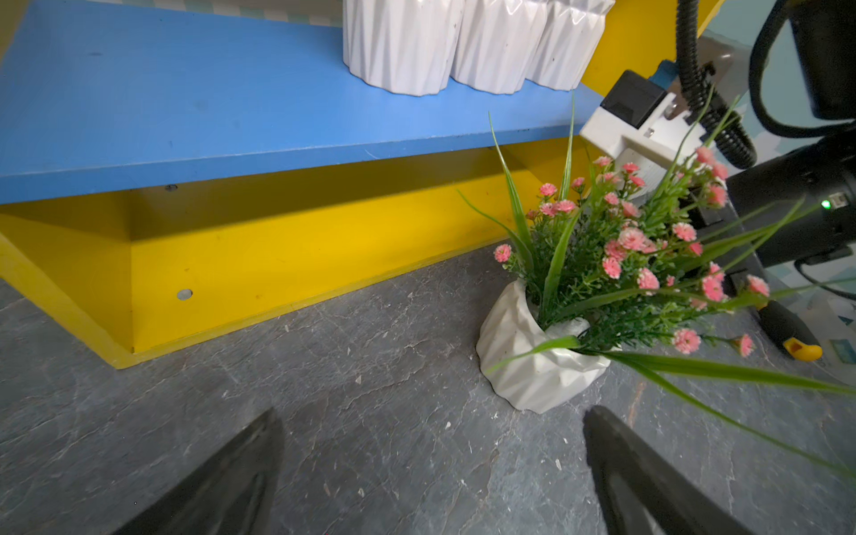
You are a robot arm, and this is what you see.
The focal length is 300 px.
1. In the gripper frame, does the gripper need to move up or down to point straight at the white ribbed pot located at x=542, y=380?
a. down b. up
a
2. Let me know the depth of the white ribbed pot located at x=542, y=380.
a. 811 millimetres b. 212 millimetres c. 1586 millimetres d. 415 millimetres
b
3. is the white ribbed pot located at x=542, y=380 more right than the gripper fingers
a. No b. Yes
b
